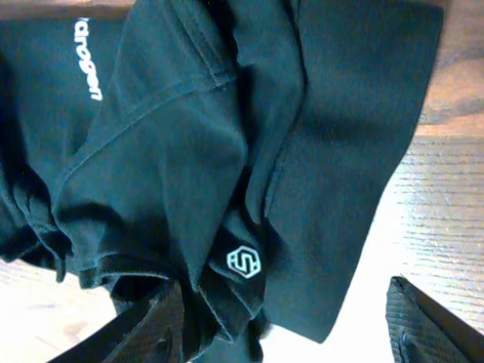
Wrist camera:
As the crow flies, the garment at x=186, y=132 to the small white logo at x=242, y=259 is three inches.
